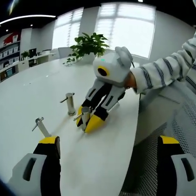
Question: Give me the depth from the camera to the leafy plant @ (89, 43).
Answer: Measured from the camera, the leafy plant @ (89, 43) is 0.787 m away.

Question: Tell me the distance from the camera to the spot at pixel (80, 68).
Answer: The spot at pixel (80, 68) is at a depth of 0.692 m.

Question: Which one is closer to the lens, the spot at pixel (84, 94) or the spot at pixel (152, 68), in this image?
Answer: Looking at the spot at pixel (84, 94) and the spot at pixel (152, 68), the camera sits closer to the spot at pixel (152, 68).

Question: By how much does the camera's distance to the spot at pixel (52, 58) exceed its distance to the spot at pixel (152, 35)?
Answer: In this image, the spot at pixel (52, 58) is behind the spot at pixel (152, 35) by roughly 1.198 m.

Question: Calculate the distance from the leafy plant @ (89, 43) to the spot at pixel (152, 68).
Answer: The distance from the leafy plant @ (89, 43) to the spot at pixel (152, 68) is 0.806 m.

